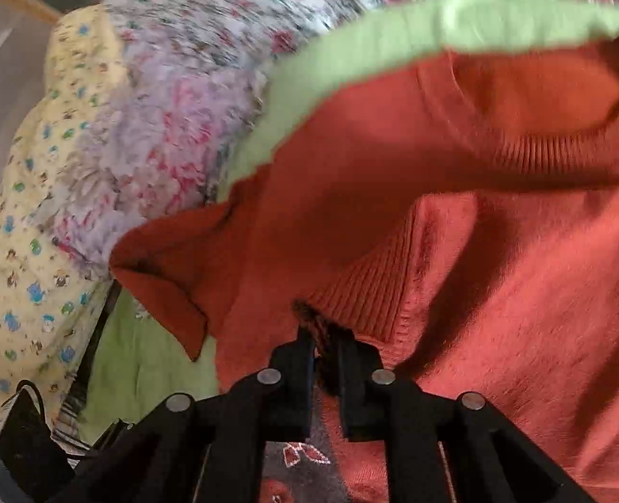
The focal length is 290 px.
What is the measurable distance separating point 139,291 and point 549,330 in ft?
1.03

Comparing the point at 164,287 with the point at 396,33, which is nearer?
the point at 396,33

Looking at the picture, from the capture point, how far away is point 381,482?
0.12 metres

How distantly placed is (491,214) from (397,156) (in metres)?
0.07

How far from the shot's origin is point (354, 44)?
207 mm

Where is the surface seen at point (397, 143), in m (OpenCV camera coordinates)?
(0.057, -0.070, 0.176)

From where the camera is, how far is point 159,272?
0.915 feet

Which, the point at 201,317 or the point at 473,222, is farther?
the point at 201,317

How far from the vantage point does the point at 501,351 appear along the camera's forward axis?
0.12m

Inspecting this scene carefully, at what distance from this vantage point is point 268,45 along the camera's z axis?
0.26 m

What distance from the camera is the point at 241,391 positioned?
7.6 centimetres

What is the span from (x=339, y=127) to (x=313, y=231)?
80mm

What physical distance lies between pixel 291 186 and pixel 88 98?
1.250 feet

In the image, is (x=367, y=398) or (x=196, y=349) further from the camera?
(x=196, y=349)

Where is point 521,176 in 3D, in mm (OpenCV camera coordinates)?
(119, -42, 130)

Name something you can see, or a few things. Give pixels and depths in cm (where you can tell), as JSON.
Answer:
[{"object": "yellow printed cloth", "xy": [23, 240]}, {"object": "neckline", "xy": [538, 92], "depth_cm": 11.7}]

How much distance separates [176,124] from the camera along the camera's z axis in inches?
13.82

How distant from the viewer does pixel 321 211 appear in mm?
193
